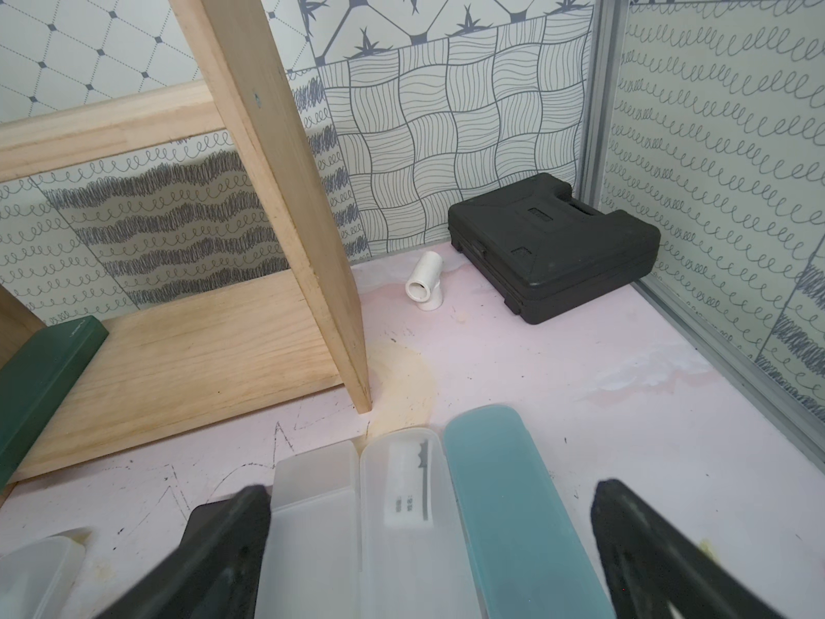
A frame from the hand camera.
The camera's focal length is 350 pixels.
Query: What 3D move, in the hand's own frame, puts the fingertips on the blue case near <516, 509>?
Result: Estimate: 0.07 m to the right, 0.16 m down and 0.11 m forward.
